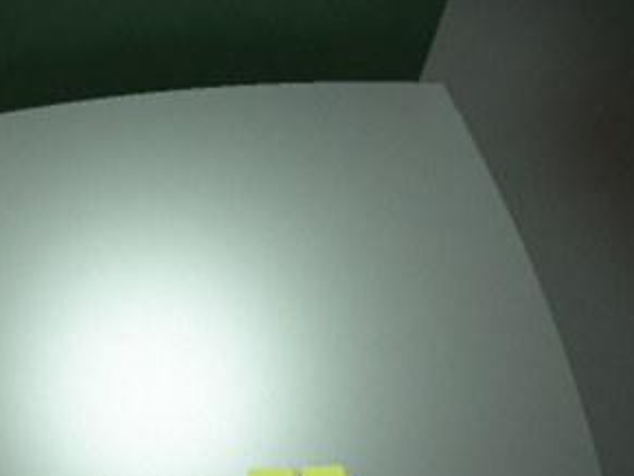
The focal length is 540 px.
The depth at the point at (584, 474) is 37.1 cm.
The point at (426, 470) lies at roughly 35.4 cm from the camera.
For the point at (593, 73) versus the point at (545, 435), closer to the camera is the point at (545, 435).
The image puts the point at (510, 18) at a depth of 209.9 cm.
Of the point at (218, 316) and the point at (126, 119), the more distant from the viewpoint is the point at (126, 119).
